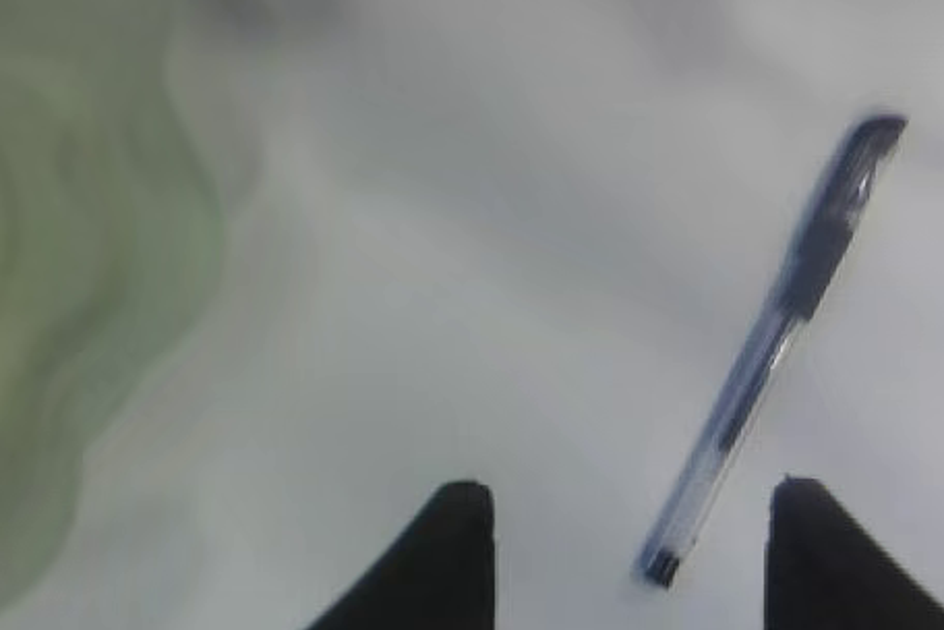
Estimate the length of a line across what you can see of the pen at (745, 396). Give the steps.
Actual size ≈ 15.3 cm
Endpoints: (657, 583), (881, 113)
Size in pixels = √((881 − 657)² + (583 − 113)²) = 521 px
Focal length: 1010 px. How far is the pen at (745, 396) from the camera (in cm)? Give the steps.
Depth = focal length × actual size ÷ size in pixels = 1010 × 15.3 ÷ 521 = 29.7 cm
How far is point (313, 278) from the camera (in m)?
0.279
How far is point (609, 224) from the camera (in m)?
0.293
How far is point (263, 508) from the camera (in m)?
0.267
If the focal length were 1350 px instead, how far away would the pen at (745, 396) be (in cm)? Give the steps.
Depth = focal length × actual size ÷ size in pixels = 1350 × 15.3 ÷ 521 = 39.6 cm
